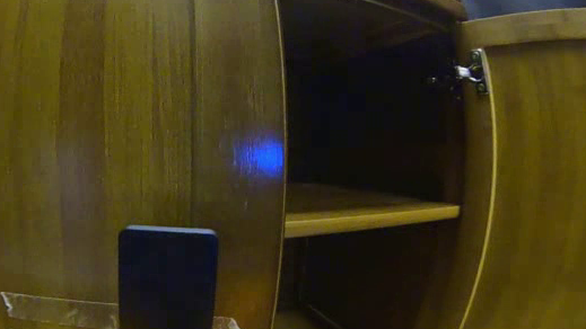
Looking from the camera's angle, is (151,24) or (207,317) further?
(151,24)

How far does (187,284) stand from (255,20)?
12.5 centimetres

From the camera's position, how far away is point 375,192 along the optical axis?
43.9 cm

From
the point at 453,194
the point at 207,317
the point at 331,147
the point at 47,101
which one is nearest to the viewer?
the point at 207,317

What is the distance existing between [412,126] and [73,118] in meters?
0.364

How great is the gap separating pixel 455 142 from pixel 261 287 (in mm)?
286

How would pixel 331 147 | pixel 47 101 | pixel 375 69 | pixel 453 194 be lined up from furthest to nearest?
pixel 331 147, pixel 375 69, pixel 453 194, pixel 47 101

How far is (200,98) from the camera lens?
0.478 ft

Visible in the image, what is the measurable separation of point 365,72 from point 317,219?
0.980 feet

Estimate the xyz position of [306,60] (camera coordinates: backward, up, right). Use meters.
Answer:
(-0.525, 0.174, 0.029)

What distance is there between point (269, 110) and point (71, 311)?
0.144m

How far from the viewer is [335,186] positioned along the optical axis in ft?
1.650

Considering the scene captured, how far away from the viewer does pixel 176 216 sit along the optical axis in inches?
5.74

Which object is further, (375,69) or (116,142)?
(375,69)

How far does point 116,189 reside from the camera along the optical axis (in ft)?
0.461

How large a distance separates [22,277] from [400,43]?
451 millimetres

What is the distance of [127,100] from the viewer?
13.9 cm

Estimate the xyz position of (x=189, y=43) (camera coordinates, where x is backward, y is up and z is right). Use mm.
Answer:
(-144, 60, -41)

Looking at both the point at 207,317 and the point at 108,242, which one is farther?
the point at 108,242

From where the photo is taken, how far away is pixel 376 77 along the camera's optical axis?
459mm

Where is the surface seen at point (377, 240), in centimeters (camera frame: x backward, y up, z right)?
(-46.2, -10.7, 11.6)

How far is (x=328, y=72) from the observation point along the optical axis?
21.97 inches

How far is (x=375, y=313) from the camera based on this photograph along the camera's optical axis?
443 millimetres
